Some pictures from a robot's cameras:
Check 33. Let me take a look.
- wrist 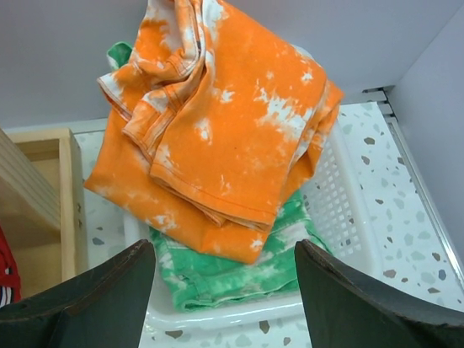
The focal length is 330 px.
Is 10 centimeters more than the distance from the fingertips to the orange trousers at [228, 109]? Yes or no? No.
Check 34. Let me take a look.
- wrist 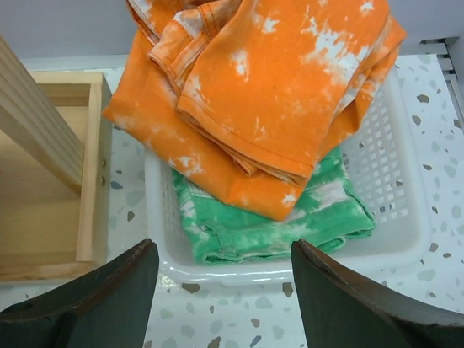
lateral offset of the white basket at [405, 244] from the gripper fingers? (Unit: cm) Right by 17.2 centimeters.
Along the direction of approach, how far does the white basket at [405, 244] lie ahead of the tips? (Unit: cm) 9.1 centimeters.
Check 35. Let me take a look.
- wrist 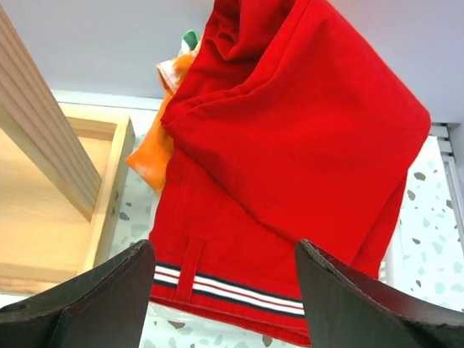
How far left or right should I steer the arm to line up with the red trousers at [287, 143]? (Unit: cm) Right by 5.9 centimeters.
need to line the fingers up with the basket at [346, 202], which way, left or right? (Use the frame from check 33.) Right.
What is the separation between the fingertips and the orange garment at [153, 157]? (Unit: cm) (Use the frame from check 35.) 18.3 centimeters.
